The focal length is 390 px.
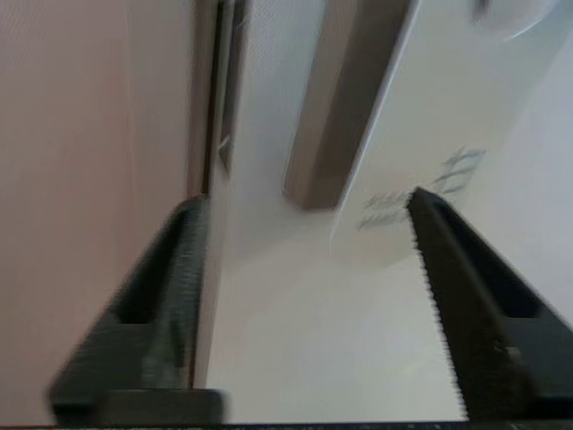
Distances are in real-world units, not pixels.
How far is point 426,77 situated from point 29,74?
18.4 cm

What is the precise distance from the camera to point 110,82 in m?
0.20

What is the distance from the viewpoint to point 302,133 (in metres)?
0.22

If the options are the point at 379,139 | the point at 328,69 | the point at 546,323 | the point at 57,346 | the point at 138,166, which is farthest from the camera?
the point at 57,346

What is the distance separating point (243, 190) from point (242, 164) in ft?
0.07

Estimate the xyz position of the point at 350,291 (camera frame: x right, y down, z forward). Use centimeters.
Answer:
(5.9, 7.1, 36.0)

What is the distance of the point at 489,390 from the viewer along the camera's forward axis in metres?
0.08

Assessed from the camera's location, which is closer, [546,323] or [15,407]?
[546,323]

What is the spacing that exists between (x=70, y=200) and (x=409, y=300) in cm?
33.1

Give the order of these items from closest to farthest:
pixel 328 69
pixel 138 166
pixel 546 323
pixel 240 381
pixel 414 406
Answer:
pixel 546 323
pixel 328 69
pixel 138 166
pixel 240 381
pixel 414 406

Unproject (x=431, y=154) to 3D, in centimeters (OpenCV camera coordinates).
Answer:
(6.6, -2.8, 17.9)

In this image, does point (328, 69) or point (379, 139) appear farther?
point (328, 69)

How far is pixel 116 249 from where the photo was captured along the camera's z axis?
0.27 m

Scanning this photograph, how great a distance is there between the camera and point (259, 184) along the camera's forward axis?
0.786 ft

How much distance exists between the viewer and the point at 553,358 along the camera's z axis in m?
0.07

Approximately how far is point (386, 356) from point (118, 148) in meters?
0.41

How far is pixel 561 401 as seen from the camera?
6.5 cm

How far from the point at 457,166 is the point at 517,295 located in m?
0.12

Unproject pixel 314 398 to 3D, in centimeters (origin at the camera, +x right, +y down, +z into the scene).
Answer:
(3.5, 23.6, 49.4)

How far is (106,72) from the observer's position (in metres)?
0.20

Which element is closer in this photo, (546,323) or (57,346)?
(546,323)

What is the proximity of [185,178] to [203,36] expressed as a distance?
0.289 ft

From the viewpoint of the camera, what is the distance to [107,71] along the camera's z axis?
198mm
